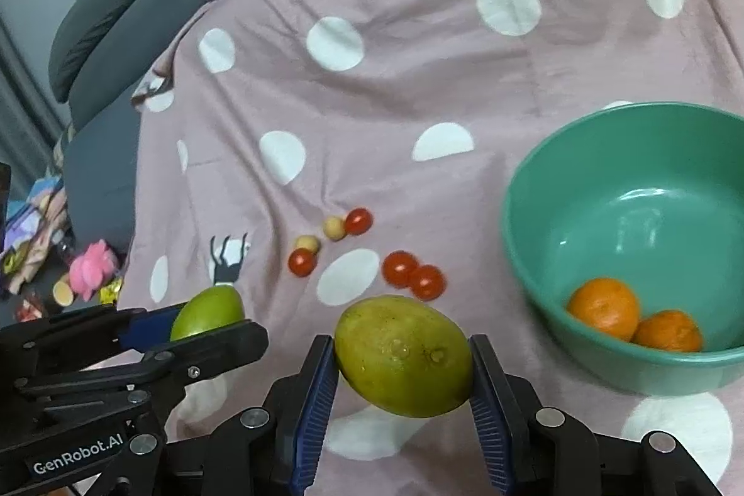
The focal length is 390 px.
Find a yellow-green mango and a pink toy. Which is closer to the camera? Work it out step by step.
Yellow-green mango: at (404, 355), depth ≈ 10.2 cm
Pink toy: at (93, 273), depth ≈ 65.2 cm
Depths: 10.2 < 65.2
Closer: yellow-green mango
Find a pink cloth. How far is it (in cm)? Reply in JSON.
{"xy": [467, 78], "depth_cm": 40.0}
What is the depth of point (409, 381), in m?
0.101
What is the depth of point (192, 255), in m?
0.461
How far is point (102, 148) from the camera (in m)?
0.659
